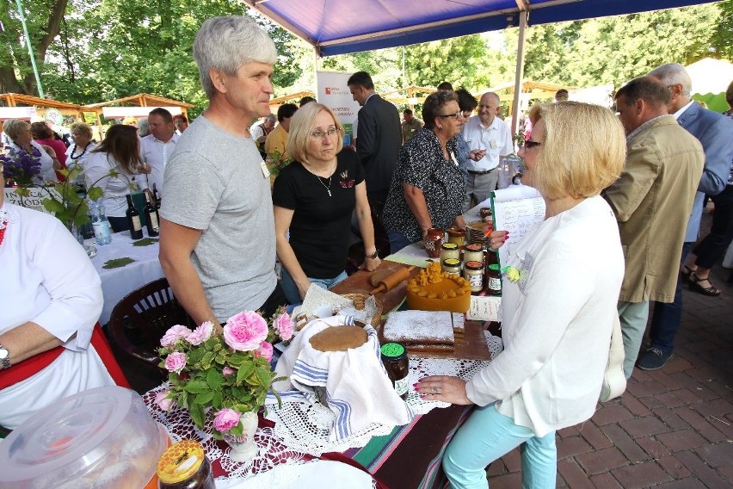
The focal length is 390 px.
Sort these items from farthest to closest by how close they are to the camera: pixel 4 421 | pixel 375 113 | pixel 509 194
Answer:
pixel 375 113 > pixel 509 194 > pixel 4 421

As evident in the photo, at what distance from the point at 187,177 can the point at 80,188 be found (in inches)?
116

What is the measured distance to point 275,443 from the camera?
112 centimetres

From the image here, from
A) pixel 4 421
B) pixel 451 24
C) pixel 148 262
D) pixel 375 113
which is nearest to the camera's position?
pixel 4 421

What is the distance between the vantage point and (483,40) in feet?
81.1

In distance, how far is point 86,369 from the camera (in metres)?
1.45

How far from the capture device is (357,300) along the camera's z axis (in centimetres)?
181

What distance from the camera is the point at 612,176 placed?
3.96ft

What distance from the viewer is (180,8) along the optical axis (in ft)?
48.5

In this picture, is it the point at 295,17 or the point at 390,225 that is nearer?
the point at 390,225

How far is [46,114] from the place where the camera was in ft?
36.9

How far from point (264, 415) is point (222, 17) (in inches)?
53.7

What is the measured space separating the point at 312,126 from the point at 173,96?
56.4ft

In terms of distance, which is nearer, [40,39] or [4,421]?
[4,421]

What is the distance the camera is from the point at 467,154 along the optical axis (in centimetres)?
352

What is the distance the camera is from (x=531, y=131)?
4.39 feet

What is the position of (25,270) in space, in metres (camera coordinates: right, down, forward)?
(-1.11, 0.09, 1.28)

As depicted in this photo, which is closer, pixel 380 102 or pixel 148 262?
pixel 148 262

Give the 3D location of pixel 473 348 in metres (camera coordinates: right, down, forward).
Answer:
(0.42, 0.41, 1.54)

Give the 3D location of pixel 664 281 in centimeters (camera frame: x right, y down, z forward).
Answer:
(189, 24, 249)

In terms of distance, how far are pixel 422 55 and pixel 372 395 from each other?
2551 centimetres

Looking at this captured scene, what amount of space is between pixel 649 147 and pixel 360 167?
5.50ft

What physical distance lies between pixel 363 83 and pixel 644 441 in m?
4.54
